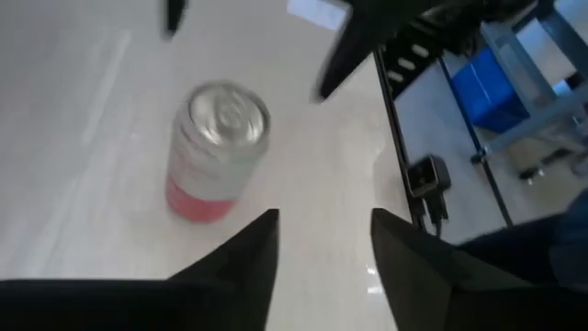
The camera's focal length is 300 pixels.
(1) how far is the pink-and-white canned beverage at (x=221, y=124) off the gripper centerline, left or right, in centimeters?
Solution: 5.7 centimeters to the left
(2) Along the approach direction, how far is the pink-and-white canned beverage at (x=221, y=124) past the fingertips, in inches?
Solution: About 3.5 inches
